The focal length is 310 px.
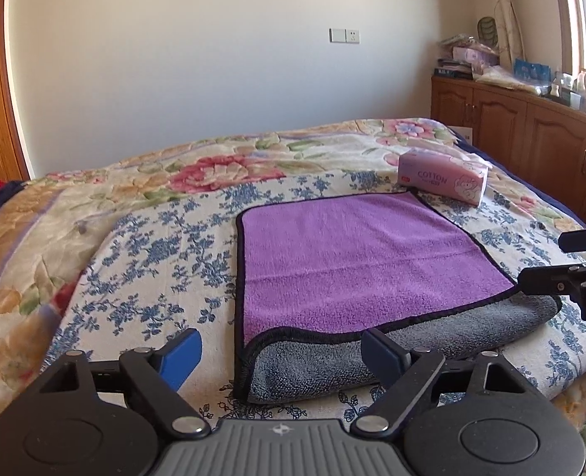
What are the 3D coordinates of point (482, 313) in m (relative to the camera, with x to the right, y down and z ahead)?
(0.166, 0.062, 0.229)

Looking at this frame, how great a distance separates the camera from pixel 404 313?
0.25 metres

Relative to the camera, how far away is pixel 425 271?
0.990 feet

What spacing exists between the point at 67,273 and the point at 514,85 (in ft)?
5.67

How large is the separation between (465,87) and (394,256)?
1.60 metres

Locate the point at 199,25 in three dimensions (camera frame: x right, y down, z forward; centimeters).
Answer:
(-46.7, -110.9, 127.8)

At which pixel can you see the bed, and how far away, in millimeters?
(92, 223), 508 millimeters

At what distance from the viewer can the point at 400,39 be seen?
150.0cm

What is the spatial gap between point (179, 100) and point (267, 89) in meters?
0.47

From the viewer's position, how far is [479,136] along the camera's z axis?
138.5 cm

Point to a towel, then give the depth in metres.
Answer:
(363, 256), 0.330 metres

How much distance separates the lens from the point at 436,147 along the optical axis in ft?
1.52

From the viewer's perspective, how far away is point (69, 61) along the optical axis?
1.15 metres

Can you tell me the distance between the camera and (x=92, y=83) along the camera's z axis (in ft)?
4.16

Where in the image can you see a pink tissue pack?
(445, 175)

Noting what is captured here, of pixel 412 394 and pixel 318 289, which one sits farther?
pixel 318 289

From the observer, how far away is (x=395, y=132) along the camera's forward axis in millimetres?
937

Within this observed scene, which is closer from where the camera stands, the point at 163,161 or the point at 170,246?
the point at 170,246

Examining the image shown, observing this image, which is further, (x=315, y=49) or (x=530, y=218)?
(x=315, y=49)

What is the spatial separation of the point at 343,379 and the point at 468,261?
223 mm
